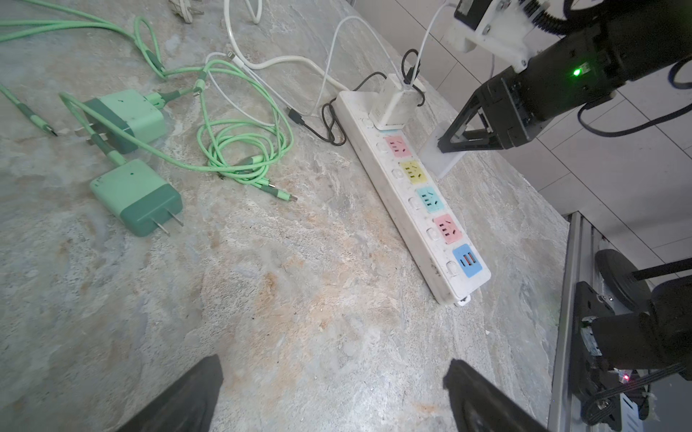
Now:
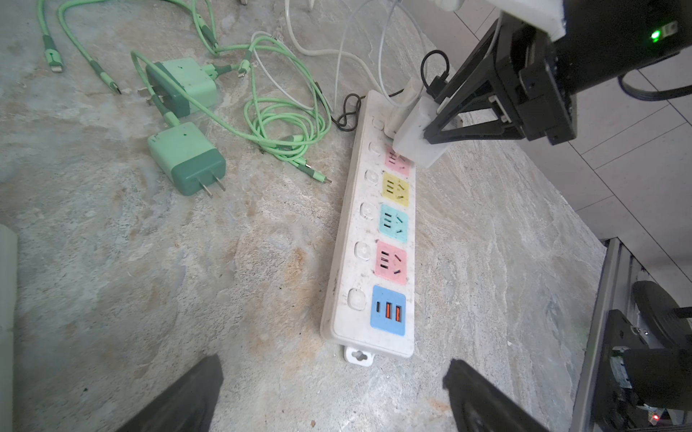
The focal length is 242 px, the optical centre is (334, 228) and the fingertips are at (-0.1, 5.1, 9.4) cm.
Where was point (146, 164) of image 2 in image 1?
[93, 209]
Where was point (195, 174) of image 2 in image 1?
[147, 214]
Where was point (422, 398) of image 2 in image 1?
[407, 404]
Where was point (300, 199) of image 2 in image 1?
[266, 221]
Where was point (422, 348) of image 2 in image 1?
[404, 353]
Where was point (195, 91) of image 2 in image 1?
[140, 124]
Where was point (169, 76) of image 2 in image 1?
[109, 112]
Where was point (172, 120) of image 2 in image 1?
[116, 159]
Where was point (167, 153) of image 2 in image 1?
[113, 196]
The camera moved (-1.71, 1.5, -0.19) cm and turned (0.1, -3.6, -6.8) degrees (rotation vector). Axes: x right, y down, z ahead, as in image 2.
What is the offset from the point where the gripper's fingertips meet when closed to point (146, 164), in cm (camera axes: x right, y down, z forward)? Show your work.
Match in image 1: (93, 209)
Lens distortion: small
Corrected for the turn = (93, 209) rotated by (-0.1, 3.6, 6.8) degrees = (125, 185)
Parallax in x = 125 − 146 = -21 px
Pixels from centre = 125 − 334 = -209 px
Depth = (focal length × move right − pixels from centre × move ahead) ÷ parallax = (242 × (-1.71) − (-209) × (-0.19)) ÷ (-21) = (-413.82 − 39.71) ÷ (-21) = -453.53 ÷ (-21) = 21.6 cm
Right of the camera ≈ -16.8 cm
Down from the camera ≈ -5.4 cm
Offset = (right, down, depth) − fingertips = (-16.8, -5.4, 21.6) − (-0.1, 5.1, 9.4) = (-16.7, -10.5, 12.2) cm
Between the fingers? no
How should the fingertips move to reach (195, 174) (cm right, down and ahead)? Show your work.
Match in image 1: (147, 214)
Lens distortion: small
Corrected for the turn = (147, 214) rotated by (-0.1, 3.6, 6.8) degrees = (173, 195)
Parallax in x = 173 − 195 = -22 px
Pixels from centre = 173 − 334 = -161 px
Depth = (focal length × move right − pixels from centre × move ahead) ÷ parallax = (242 × (-1.71) − (-161) × (-0.19)) ÷ (-22) = (-413.82 − 30.59) ÷ (-22) = -444.41 ÷ (-22) = 20.2 cm
Right of the camera ≈ -11.6 cm
Down from the camera ≈ -4.3 cm
Offset = (right, down, depth) − fingertips = (-11.6, -4.3, 20.2) − (-0.1, 5.1, 9.4) = (-11.5, -9.4, 10.8) cm
Between the fingers? no
